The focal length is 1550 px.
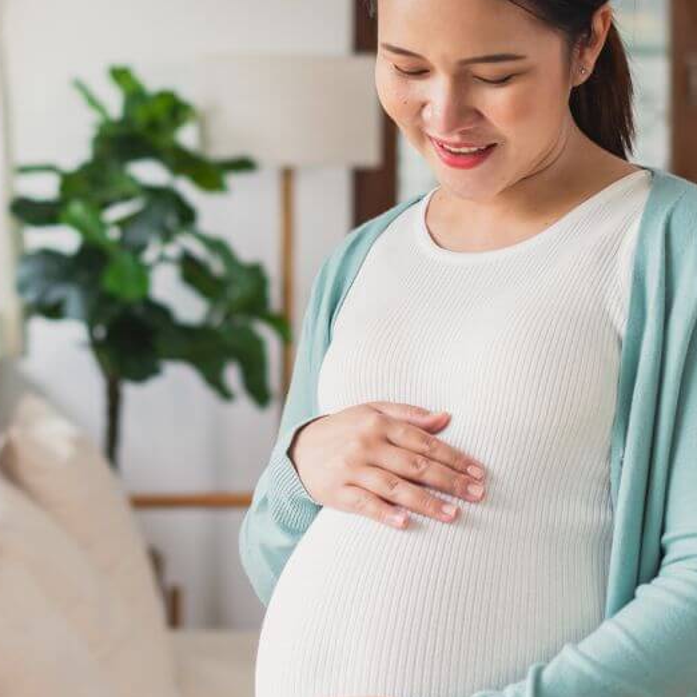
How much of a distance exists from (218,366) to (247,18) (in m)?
1.24

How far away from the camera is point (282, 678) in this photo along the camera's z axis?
49.4 inches

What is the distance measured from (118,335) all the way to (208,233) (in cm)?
78

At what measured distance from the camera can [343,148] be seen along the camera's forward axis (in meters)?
4.35

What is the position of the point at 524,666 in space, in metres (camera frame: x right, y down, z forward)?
(0.13, 0.23, 1.16)

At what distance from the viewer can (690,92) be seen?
5054 millimetres

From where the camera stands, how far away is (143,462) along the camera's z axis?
4.84 m

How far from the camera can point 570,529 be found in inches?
45.8

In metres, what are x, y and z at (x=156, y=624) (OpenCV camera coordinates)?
(-0.39, 0.56, 3.15)

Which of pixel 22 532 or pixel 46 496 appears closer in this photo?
pixel 22 532

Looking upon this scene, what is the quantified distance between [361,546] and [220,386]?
2.91 meters

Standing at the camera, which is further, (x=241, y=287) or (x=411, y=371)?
(x=241, y=287)

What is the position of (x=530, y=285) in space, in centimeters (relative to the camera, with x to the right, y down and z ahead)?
(14, -5, 120)

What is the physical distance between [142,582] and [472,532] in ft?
7.07

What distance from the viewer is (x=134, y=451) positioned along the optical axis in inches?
190

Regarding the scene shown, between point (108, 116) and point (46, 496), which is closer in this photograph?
point (46, 496)

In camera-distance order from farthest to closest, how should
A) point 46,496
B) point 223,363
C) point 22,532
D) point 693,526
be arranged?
point 223,363 → point 46,496 → point 22,532 → point 693,526

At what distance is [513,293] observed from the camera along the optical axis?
1211mm

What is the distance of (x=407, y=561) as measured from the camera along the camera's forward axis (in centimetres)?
121

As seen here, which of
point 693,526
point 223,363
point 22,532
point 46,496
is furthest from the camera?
point 223,363

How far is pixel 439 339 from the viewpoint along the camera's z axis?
48.5 inches

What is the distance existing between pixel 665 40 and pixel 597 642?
4216 mm

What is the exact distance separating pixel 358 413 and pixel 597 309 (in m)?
0.21
